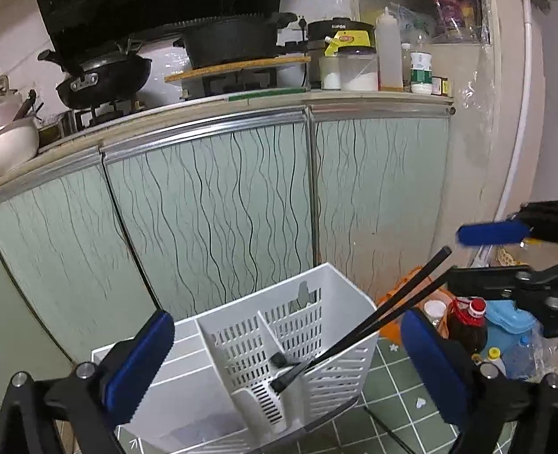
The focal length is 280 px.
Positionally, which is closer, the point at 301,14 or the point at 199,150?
the point at 199,150

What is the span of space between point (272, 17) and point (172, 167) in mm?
520

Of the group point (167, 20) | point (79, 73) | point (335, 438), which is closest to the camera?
point (335, 438)

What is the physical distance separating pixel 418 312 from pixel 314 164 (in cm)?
53.4

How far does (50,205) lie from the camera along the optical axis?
482mm

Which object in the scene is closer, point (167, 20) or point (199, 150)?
point (199, 150)

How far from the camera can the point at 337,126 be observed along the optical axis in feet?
1.870

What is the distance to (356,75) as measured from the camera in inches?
23.20

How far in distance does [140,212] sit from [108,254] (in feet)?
0.486

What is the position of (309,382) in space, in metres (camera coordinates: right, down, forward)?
(0.024, 0.123, 0.193)

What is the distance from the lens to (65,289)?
0.582 meters

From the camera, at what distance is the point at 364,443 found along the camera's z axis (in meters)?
0.241

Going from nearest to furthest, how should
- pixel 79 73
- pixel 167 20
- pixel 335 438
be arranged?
pixel 335 438, pixel 79 73, pixel 167 20

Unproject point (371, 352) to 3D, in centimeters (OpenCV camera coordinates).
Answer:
(8.6, 11.5, 22.5)

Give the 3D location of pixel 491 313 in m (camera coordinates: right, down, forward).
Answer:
(0.630, 0.249, 0.604)

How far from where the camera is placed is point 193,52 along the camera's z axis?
67.7cm

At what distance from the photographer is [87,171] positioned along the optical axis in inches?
19.02

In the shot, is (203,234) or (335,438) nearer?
(335,438)

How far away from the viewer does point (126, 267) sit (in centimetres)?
61.0

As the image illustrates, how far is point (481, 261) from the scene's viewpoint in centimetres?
64.4

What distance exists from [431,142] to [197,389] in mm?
766

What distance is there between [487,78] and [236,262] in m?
0.799
